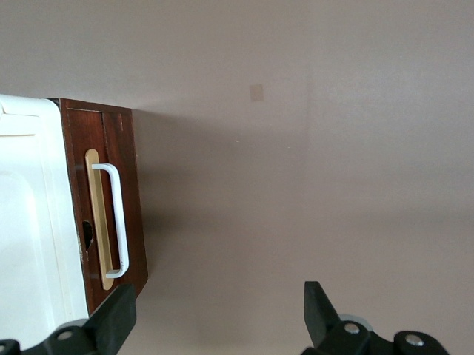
Looking at this photo, what's the depth of the tan strip seen at x=96, y=218?

15.5 inches

Is the tan strip seen at x=96, y=218 leftward or rightward of the gripper?

left

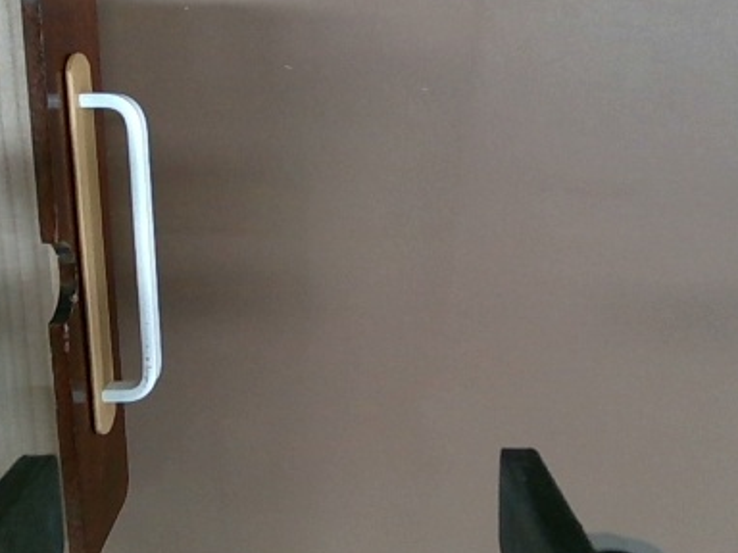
Looking at this photo, what's the depth of the white bar handle seen at x=145, y=246?

15.7 inches

Is the white bar handle seen at x=145, y=246 leftward or rightward of the gripper?

left

